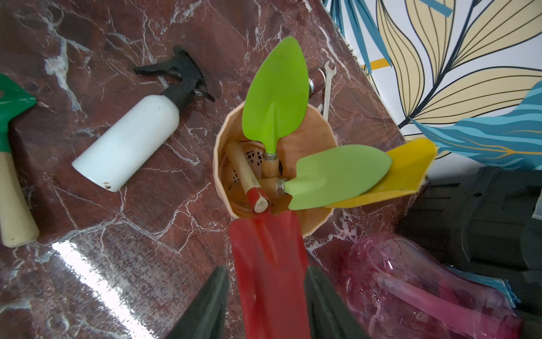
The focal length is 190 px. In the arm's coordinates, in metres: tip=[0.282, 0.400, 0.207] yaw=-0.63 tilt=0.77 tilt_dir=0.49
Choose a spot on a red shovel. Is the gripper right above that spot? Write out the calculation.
Red shovel: pixel (270, 263)
Where the gripper would land: (237, 251)
Error right in the picture ≈ 0.025 m
Error up in the picture ≈ -0.009 m
Picture right, in the arm's axes = (cos(yaw), sin(yaw)) = (cos(-0.63), sin(-0.63)) = (0.808, -0.589)
Picture up, in the arm's axes = (-sin(yaw), cos(yaw)) = (0.589, 0.808)
Move = error right × picture right + error up × picture up = 0.025 × (0.808, -0.589) + (-0.009) × (0.589, 0.808) = (0.015, -0.022) m
Target = tip + move = (0.282, 0.400) + (0.015, -0.022) = (0.297, 0.378) m
Distance to move = √(0.015² + (-0.022)²) = 0.027 m
Lined up (within 0.02 m)? 0.027 ≥ 0.02, so no
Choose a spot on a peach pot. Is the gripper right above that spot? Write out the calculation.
Peach pot: pixel (317, 216)
Where the gripper would land: (237, 251)
Error right in the picture ≈ 0.084 m
Error up in the picture ≈ 0.024 m
Picture right, in the arm's axes = (cos(yaw), sin(yaw)) = (cos(-0.63), sin(-0.63)) = (0.808, -0.589)
Picture up, in the arm's axes = (-sin(yaw), cos(yaw)) = (0.589, 0.808)
Move = error right × picture right + error up × picture up = 0.084 × (0.808, -0.589) + 0.024 × (0.589, 0.808) = (0.082, -0.030) m
Target = tip + move = (0.282, 0.400) + (0.082, -0.030) = (0.364, 0.370) m
Distance to move = √(0.082² + (-0.030)²) = 0.087 m
Lined up (within 0.02 m)? 0.087 ≥ 0.02, so no
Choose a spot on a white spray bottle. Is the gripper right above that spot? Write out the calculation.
White spray bottle: pixel (126, 141)
Where the gripper would land: (237, 251)
Error right in the picture ≈ -0.106 m
Error up in the picture ≈ 0.097 m
Picture right, in the arm's axes = (cos(yaw), sin(yaw)) = (cos(-0.63), sin(-0.63)) = (0.808, -0.589)
Picture up, in the arm's axes = (-sin(yaw), cos(yaw)) = (0.589, 0.808)
Move = error right × picture right + error up × picture up = -0.106 × (0.808, -0.589) + 0.097 × (0.589, 0.808) = (-0.029, 0.141) m
Target = tip + move = (0.282, 0.400) + (-0.029, 0.141) = (0.253, 0.541) m
Distance to move = √((-0.029)² + 0.141²) = 0.144 m
Lined up (within 0.02 m)? 0.144 ≥ 0.02, so no
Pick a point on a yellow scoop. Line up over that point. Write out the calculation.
Yellow scoop: pixel (408, 170)
Where the gripper would land: (237, 251)
Error right in the picture ≈ 0.107 m
Error up in the picture ≈ 0.057 m
Picture right, in the arm's axes = (cos(yaw), sin(yaw)) = (cos(-0.63), sin(-0.63)) = (0.808, -0.589)
Picture up, in the arm's axes = (-sin(yaw), cos(yaw)) = (0.589, 0.808)
Move = error right × picture right + error up × picture up = 0.107 × (0.808, -0.589) + 0.057 × (0.589, 0.808) = (0.120, -0.017) m
Target = tip + move = (0.282, 0.400) + (0.120, -0.017) = (0.402, 0.383) m
Distance to move = √(0.120² + (-0.017)²) = 0.121 m
Lined up before the move (within 0.02 m)? 0.121 ≥ 0.02, so no
